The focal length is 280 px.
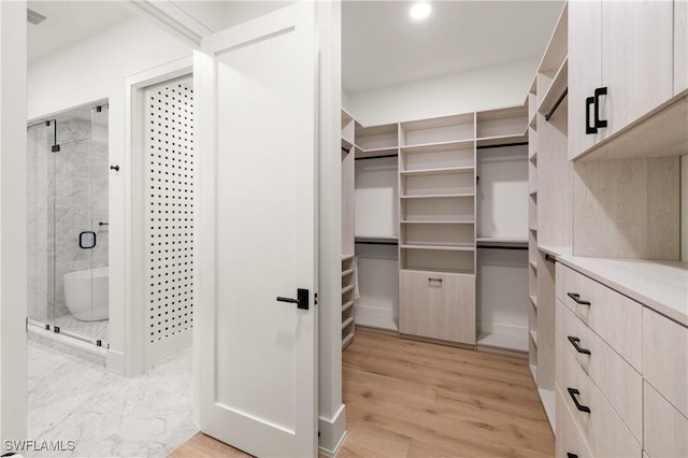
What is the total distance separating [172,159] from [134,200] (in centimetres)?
51

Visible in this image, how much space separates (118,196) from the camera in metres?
2.32

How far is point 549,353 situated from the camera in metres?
2.03

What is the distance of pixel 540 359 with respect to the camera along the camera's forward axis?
2.08 metres

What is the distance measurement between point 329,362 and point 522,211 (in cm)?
266

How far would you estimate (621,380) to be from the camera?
79 cm

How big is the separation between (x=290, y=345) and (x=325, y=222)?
67cm

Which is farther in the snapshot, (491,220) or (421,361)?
(491,220)

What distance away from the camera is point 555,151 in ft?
6.65

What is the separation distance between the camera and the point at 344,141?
304cm

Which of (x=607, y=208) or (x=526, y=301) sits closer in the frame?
(x=607, y=208)

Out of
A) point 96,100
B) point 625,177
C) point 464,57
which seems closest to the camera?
point 625,177

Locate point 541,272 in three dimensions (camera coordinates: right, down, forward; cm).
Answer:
(144, 32, 206)

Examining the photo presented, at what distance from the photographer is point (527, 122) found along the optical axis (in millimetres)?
2967

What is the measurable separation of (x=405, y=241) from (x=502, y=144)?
1.50 meters

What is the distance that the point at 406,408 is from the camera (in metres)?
2.00

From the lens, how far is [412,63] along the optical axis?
10.1 feet

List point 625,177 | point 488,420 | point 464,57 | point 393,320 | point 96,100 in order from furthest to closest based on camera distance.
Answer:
point 393,320 > point 464,57 > point 96,100 > point 488,420 > point 625,177

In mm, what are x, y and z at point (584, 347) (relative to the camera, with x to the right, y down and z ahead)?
(911, 450, 1072)

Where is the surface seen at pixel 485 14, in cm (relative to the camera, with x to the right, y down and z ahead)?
(116, -176, 232)

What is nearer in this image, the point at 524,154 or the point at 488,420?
the point at 488,420

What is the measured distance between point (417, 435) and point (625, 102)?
1.93 m

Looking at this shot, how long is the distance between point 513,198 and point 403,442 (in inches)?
103
